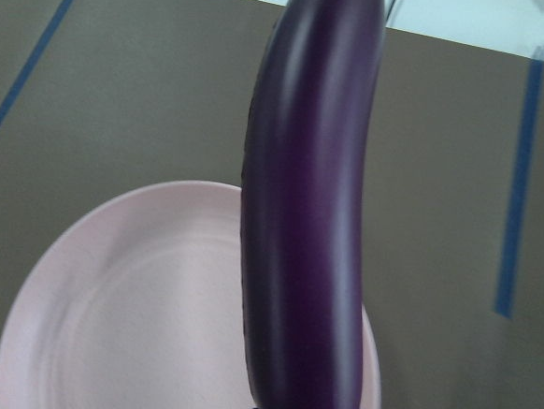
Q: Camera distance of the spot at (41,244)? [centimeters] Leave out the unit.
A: 32.4
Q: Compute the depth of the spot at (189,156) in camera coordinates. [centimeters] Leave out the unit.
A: 33.3
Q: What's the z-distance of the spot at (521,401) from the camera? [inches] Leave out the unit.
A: 9.9
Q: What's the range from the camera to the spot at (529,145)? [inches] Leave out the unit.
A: 11.9
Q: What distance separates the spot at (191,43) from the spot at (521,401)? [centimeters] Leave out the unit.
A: 35.0
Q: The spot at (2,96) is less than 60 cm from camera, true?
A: Yes
